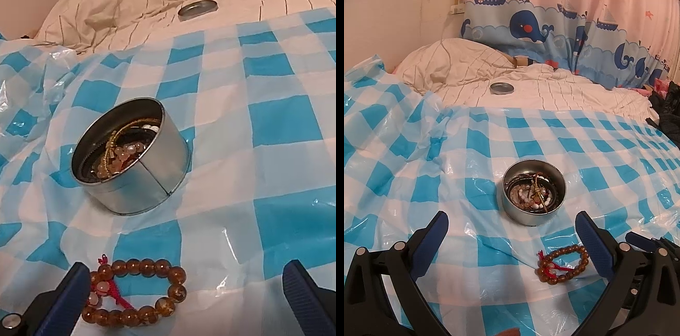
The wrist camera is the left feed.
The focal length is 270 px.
I want the one farther from the camera, pixel [288, 21] or the checked plastic sheet @ [294, 145].
=> Pixel [288, 21] is further.
Give me the depth of pixel [211, 30]. Answer in millimetres.
=> The camera is 432 mm from pixel [211, 30].
So which is further, pixel [242, 9] or pixel [181, 64]?
=> I'd go with pixel [242, 9].
How far is pixel [305, 111] from me, looking through this camera? Answer in millimetres.
=> It's roughly 200 mm from the lens.
What's the spatial distance between pixel [305, 111] and the checked plastic sheet @ [294, 145]? Answer in millimetres.
=> It's about 42 mm.
Based on this photo, what's the distance between pixel [99, 46] and pixel [242, 9]? Answer in millimetres.
=> approx 387 mm
